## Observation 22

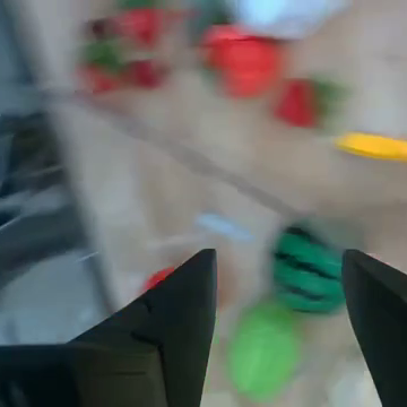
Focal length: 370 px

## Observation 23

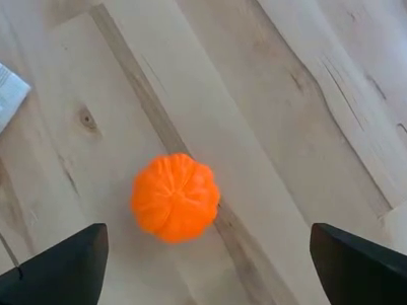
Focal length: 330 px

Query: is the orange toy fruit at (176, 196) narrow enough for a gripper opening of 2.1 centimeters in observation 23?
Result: No
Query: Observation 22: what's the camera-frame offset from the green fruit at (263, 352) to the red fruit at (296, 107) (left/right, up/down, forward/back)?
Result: Right by 1.9 centimeters, up by 16.6 centimeters, back by 3.3 centimeters
